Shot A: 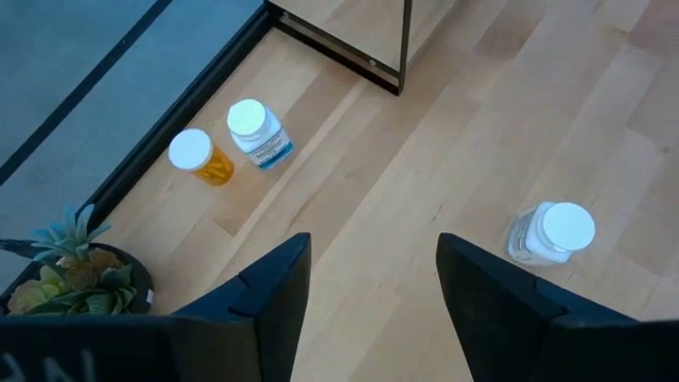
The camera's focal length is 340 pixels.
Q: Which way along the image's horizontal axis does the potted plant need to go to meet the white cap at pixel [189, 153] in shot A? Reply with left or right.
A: right
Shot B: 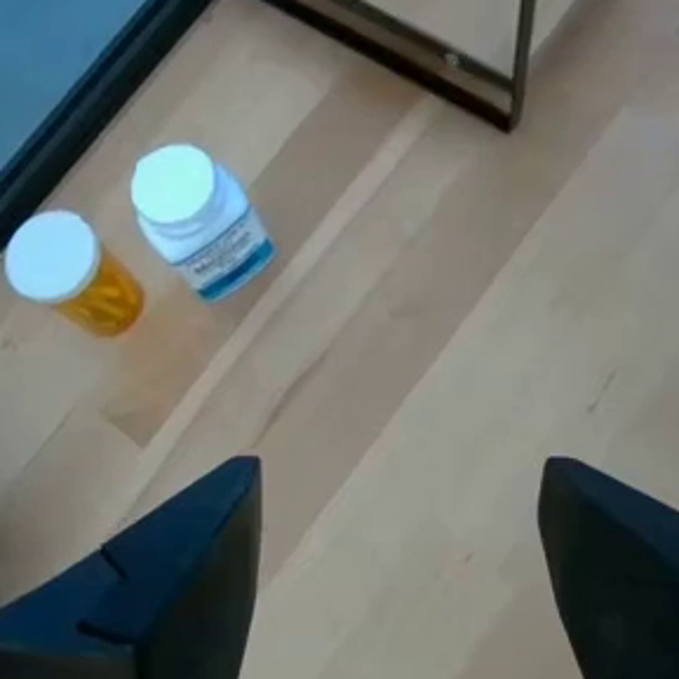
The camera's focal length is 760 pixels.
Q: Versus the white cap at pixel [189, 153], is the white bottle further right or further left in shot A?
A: right
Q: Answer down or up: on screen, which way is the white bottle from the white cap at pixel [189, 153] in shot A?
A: down
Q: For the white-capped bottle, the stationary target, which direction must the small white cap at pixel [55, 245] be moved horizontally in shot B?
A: right
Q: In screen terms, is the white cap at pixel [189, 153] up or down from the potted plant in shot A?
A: up
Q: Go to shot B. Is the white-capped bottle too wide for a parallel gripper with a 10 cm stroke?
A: no
